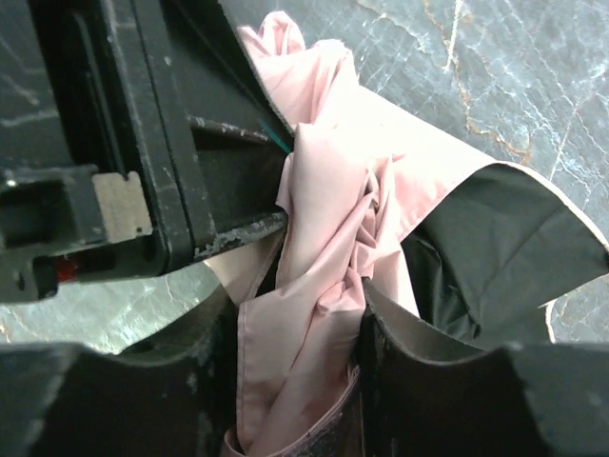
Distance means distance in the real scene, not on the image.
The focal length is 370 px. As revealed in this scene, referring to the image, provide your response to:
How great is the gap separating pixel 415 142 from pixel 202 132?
102mm

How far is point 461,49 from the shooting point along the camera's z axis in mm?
177

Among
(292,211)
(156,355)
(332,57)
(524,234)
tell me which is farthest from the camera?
(524,234)

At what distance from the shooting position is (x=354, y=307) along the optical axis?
0.341 ft

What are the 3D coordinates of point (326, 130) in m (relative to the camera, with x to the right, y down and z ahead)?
(0.007, -0.029, 0.108)

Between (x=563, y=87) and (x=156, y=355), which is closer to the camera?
(x=156, y=355)

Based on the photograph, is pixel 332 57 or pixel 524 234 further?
pixel 524 234

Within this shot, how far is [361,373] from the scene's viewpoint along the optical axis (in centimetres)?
9.6

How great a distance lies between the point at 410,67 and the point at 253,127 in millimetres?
110

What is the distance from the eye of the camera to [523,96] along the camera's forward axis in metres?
0.187

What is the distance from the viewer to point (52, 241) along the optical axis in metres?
0.049

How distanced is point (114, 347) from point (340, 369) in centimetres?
10.6

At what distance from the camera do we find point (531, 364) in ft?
0.109

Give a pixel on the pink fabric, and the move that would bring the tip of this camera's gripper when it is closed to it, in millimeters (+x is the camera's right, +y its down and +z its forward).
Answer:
(333, 238), offset (11, -15, -41)

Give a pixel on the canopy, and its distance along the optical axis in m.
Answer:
(495, 248), 0.179 m

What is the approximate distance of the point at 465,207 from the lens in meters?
0.174

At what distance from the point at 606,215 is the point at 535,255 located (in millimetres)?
59

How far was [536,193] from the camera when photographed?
7.42 inches

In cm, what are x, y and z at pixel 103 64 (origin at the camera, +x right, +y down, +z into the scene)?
(-2.8, -2.3, 5.1)
